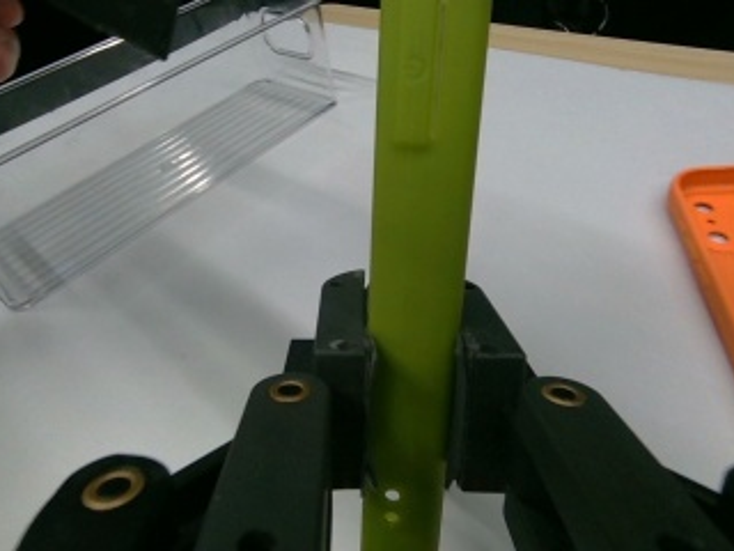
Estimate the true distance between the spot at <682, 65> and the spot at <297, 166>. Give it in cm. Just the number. 29.5
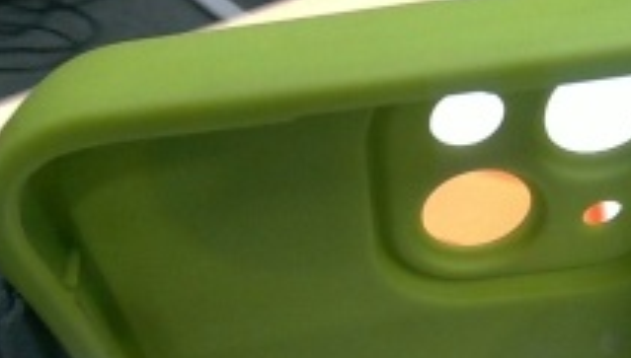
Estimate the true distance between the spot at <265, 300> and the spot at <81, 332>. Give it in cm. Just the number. 2.2
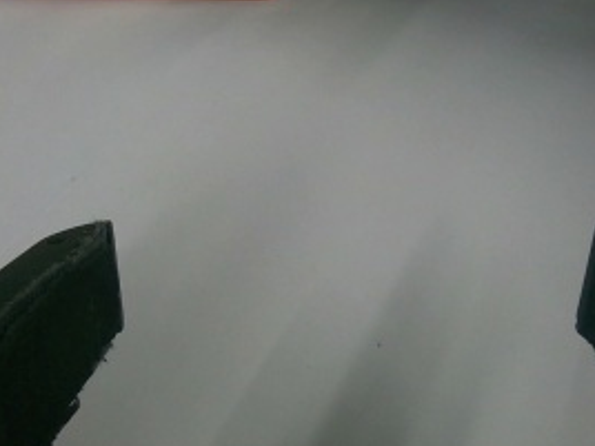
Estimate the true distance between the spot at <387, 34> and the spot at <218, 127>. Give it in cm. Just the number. 10.3
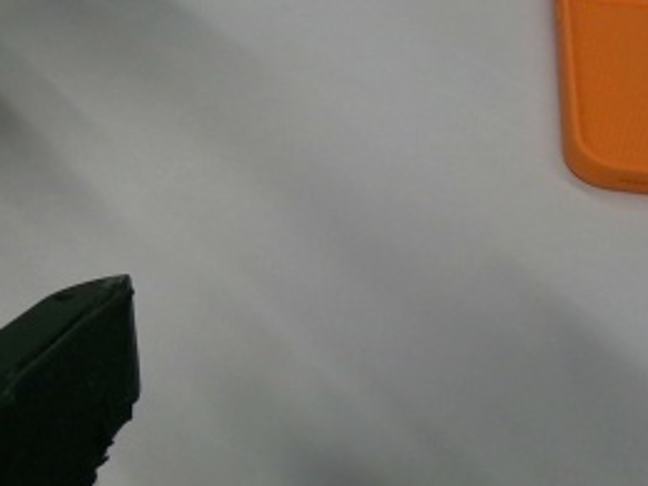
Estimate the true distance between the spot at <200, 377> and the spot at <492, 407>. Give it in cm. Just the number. 8.0
